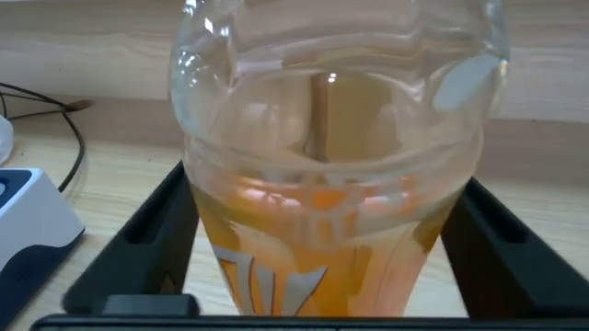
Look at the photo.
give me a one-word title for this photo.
bottle
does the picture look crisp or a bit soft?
it looks a bit soft, without much fine detail.
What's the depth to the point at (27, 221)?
0.206 m
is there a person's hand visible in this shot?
no, there's no hand in view.
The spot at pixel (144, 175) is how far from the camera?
0.330 m
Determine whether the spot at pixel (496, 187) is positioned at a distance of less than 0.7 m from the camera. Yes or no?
yes
